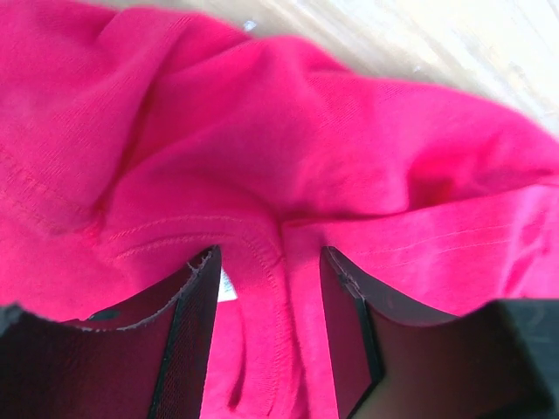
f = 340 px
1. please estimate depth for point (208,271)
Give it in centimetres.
Looks like 11.9 cm.
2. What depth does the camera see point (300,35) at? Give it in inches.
Somewhere near 5.6 in.
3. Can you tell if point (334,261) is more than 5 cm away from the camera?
Yes.
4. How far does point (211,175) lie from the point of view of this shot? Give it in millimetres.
Around 122 mm.
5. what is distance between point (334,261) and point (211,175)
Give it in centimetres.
Best guess: 5.3 cm.
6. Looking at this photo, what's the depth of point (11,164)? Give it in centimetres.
Estimated at 8.9 cm.
